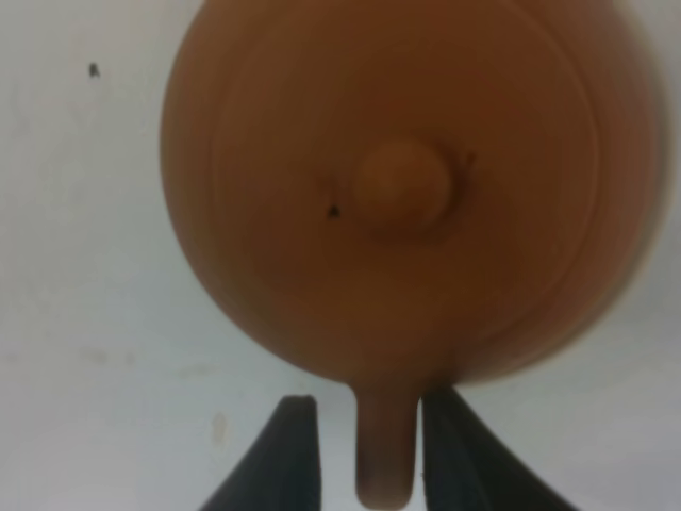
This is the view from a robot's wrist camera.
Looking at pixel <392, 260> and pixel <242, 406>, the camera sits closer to pixel <392, 260>.
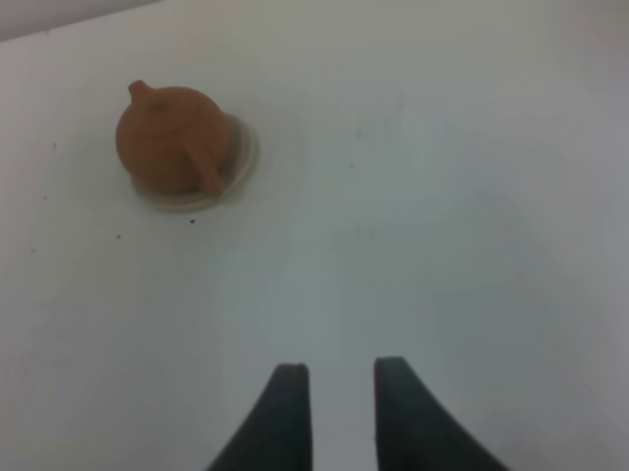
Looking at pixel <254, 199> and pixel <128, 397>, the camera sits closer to pixel <128, 397>.
